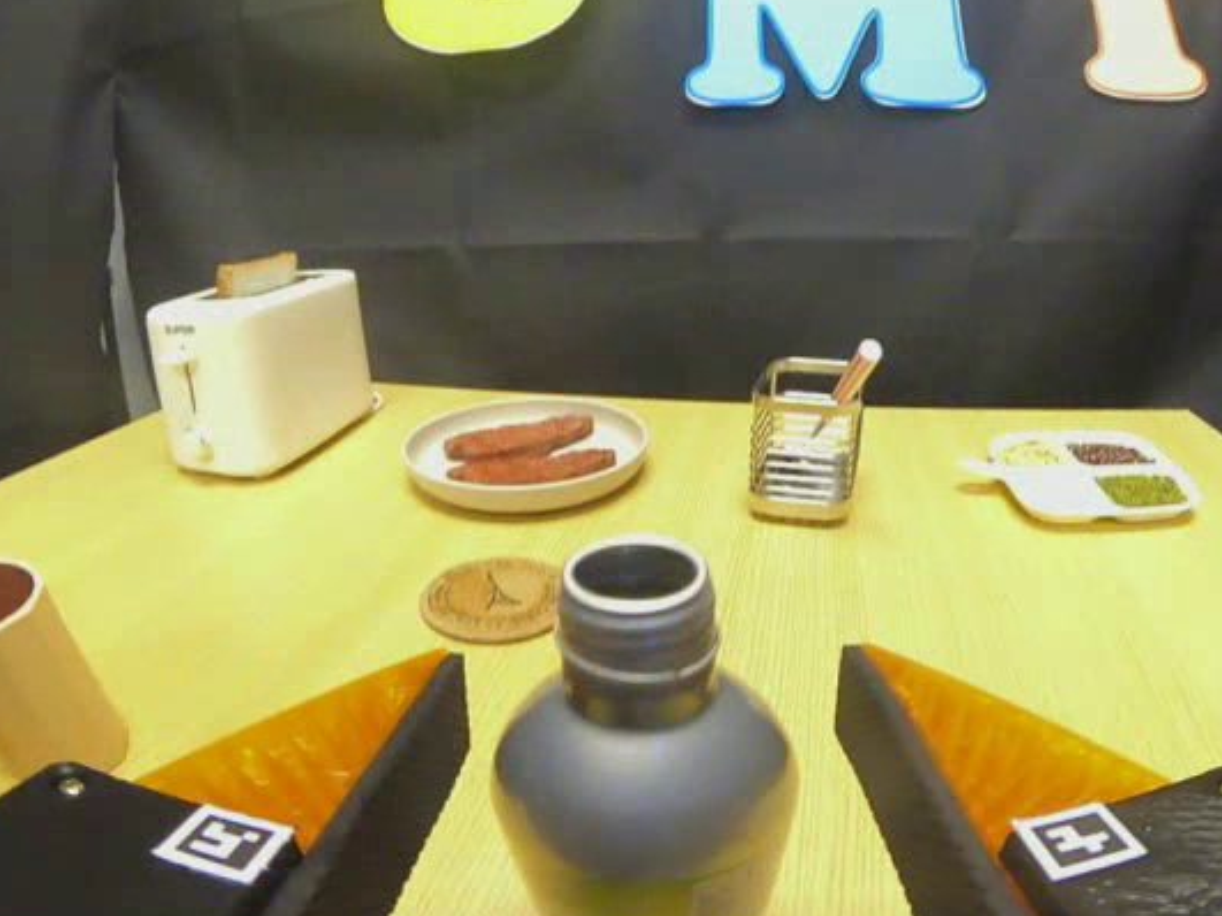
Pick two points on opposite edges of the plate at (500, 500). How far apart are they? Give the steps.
Real span ≈ 19.6 cm
Opposite edges: (403, 454), (645, 454)
Span in the image = 645 − 403 = 242 px
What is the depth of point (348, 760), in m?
0.10
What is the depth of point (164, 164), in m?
0.97
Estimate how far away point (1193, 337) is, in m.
0.70
